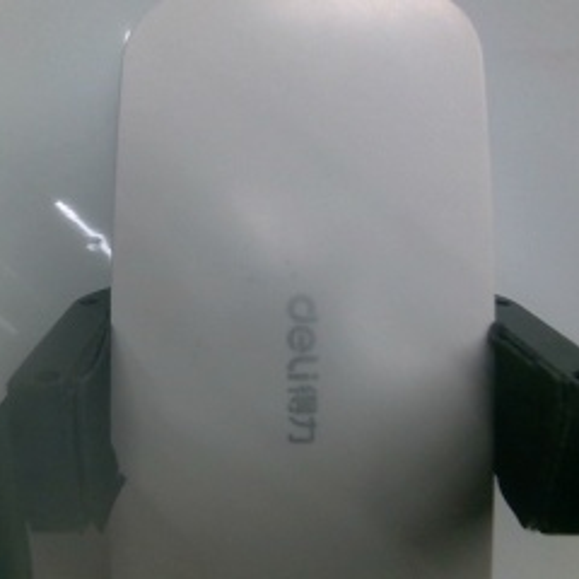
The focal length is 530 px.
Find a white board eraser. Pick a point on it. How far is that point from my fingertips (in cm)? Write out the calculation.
Where the fingertips would meet: at (281, 319), depth ≈ 11.2 cm
White board eraser: at (302, 247), depth ≈ 8.3 cm
Forward = object depth - fingertip depth = 8.3 - 11.2 = -2.9 cm
Right of the fingertips ≈ 0.1 cm
Down from the fingertips ≈ -1.3 cm
Total distance = √(forward² + right² + down²) = √((-2.9)² + 0.1² + (-1.3)²) = 3.2 cm
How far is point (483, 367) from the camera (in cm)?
8.4
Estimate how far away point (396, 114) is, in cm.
8.4
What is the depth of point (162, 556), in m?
0.084
